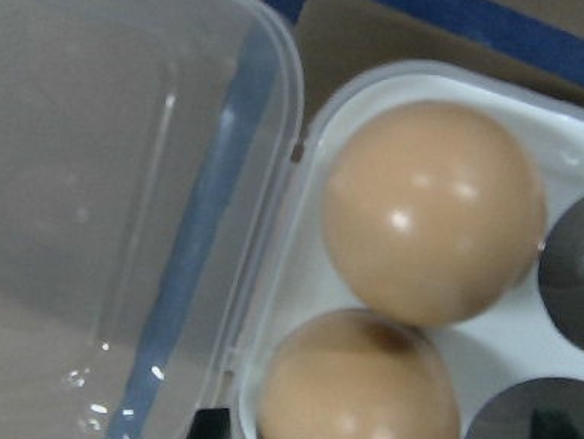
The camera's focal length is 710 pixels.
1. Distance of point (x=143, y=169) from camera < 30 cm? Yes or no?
Yes
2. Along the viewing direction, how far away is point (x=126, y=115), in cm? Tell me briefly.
About 17.6 cm from the camera.
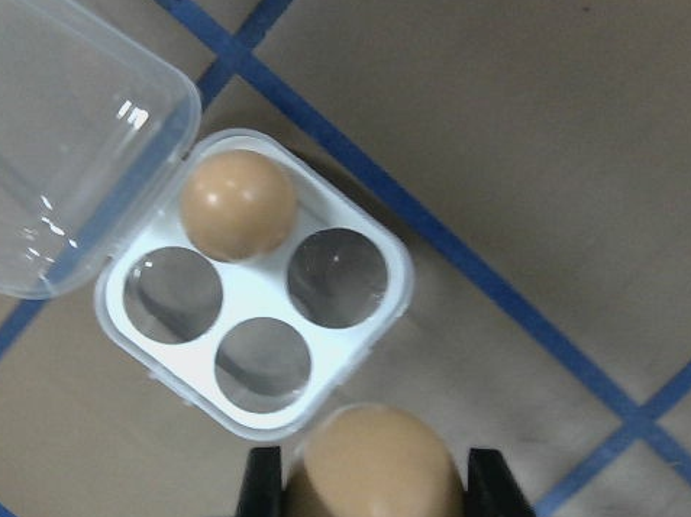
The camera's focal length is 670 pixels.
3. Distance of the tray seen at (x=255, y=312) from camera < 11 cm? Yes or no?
No
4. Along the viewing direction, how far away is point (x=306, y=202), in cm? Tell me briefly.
About 25.4 cm from the camera.
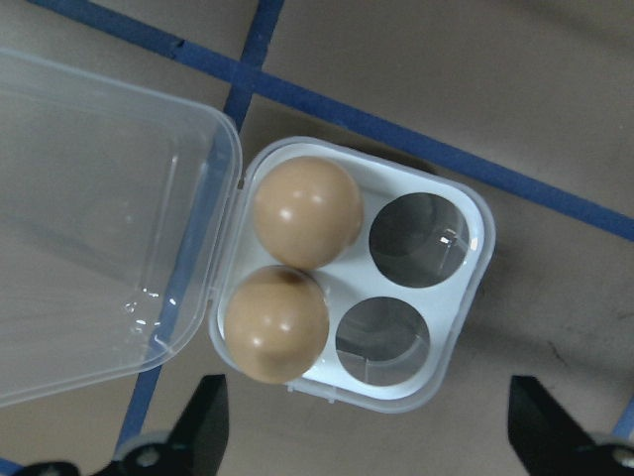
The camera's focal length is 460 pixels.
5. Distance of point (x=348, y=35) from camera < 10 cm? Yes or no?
No
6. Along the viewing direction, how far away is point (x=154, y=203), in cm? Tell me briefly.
About 21.3 cm from the camera.
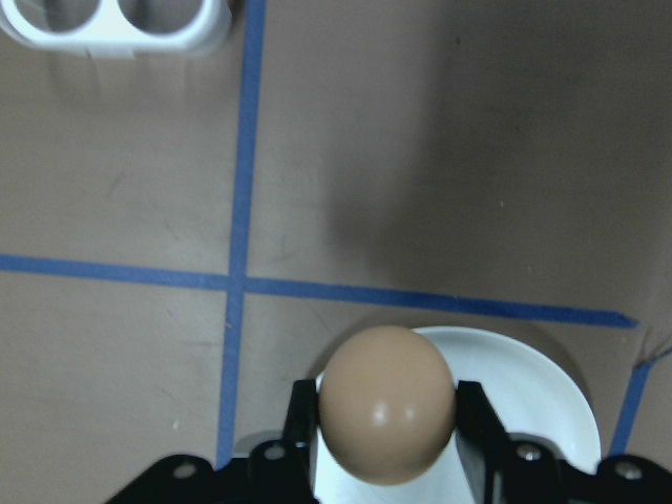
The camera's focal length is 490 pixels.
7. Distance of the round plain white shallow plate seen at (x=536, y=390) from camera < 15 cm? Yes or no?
No
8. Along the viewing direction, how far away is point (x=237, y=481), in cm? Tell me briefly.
About 10.2 cm from the camera.
